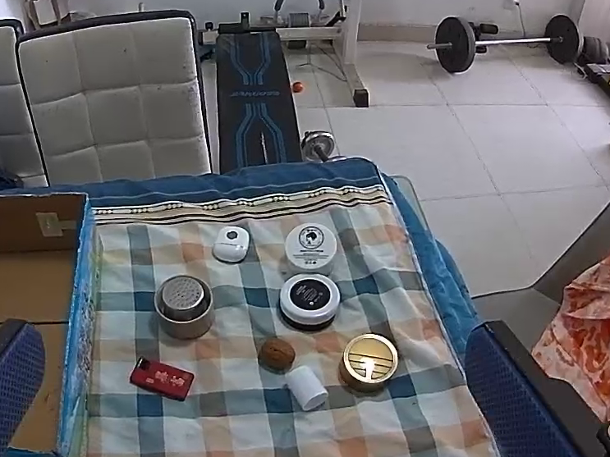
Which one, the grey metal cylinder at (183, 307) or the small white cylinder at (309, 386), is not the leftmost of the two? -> the small white cylinder
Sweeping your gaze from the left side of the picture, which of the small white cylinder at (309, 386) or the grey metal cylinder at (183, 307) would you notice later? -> the small white cylinder
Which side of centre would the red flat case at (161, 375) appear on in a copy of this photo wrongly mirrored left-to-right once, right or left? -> right
